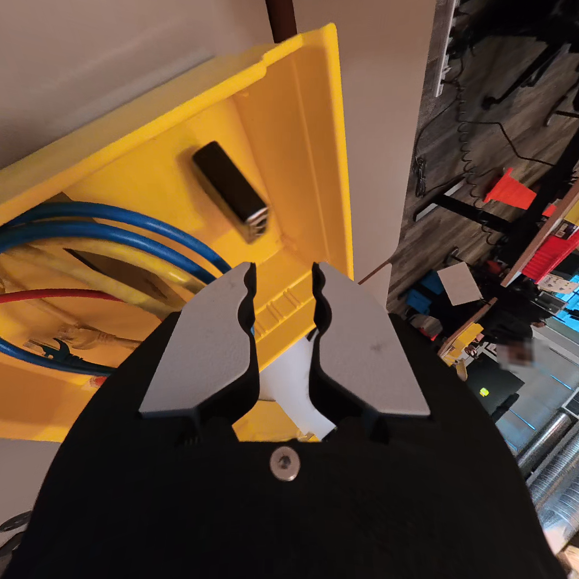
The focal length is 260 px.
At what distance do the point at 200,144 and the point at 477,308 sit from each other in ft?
11.178

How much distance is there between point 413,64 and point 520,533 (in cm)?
36.1

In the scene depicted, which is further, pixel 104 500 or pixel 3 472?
pixel 3 472

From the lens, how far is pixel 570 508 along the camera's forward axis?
381.8 cm

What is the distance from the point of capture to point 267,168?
8.53 inches

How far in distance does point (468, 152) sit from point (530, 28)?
2.822 ft

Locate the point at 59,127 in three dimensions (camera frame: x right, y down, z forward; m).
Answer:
(-0.133, -0.093, 0.144)

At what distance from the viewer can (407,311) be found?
357.6cm

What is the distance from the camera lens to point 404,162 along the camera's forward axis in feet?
1.171

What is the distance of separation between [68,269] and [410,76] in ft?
1.149

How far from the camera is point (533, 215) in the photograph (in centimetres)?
135.9

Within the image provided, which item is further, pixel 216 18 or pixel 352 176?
pixel 352 176

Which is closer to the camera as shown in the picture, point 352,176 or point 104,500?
point 104,500

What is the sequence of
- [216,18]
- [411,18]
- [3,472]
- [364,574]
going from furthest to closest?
[3,472] → [411,18] → [216,18] → [364,574]

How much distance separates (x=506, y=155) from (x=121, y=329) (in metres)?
3.283

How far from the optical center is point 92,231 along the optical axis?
0.097m

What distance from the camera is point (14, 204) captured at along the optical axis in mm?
79

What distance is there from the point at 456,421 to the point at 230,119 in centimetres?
22.3

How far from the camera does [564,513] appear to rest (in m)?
3.821

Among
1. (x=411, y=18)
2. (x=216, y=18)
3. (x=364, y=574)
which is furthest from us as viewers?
(x=411, y=18)

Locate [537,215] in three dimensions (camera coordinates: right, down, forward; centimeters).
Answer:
(126.7, -38.3, 134.4)

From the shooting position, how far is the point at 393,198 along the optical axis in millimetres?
397

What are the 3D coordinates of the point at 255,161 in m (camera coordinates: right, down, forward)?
(-0.030, -0.113, 0.224)
